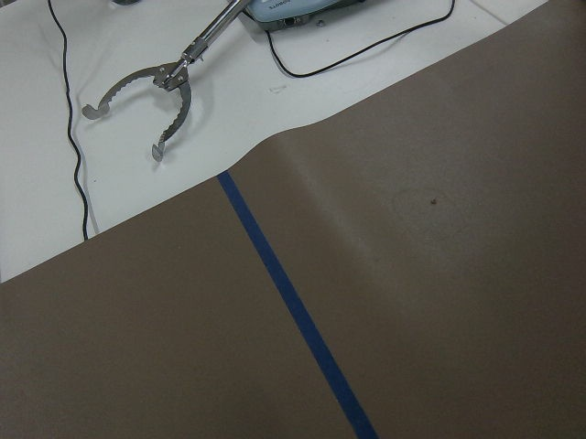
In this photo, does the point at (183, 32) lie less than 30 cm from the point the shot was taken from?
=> No.
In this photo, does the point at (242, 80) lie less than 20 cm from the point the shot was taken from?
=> No.
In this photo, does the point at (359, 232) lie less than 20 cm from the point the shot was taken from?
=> No.
